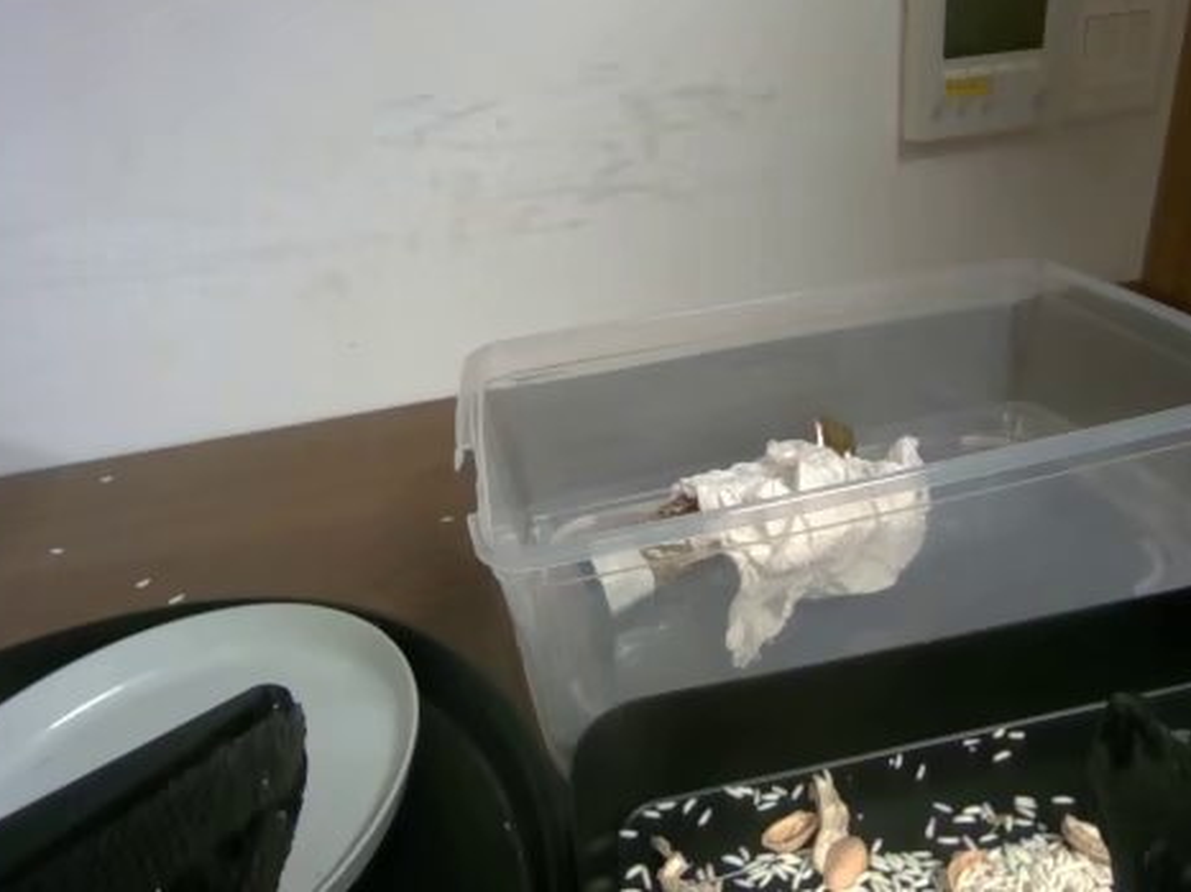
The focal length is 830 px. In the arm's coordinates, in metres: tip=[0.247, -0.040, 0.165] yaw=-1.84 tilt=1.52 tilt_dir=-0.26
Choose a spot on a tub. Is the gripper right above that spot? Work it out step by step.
Tub: at (1110, 392)
Going straight down, the gripper lands: below the picture
Gap right in the picture ≈ 0.202 m
Gap up in the picture ≈ 0.323 m
Picture right, in the arm's axes = (cos(yaw), sin(yaw)) = (cos(-1.84), sin(-1.84)) = (-0.266, -0.964)
Picture up, in the arm's axes = (-sin(yaw), cos(yaw)) = (0.964, -0.266)
Move = gap right × picture right + gap up × picture up = 0.202 × (-0.266, -0.964) + 0.323 × (0.964, -0.266) = (0.258, -0.281) m
Target = tip + move = (0.247, -0.040) + (0.258, -0.281) = (0.505, -0.321) m
Length of the move = √(0.258² + (-0.281)²) = 0.381 m
Lined up (within 0.02 m)? 0.381 ≥ 0.02, so no
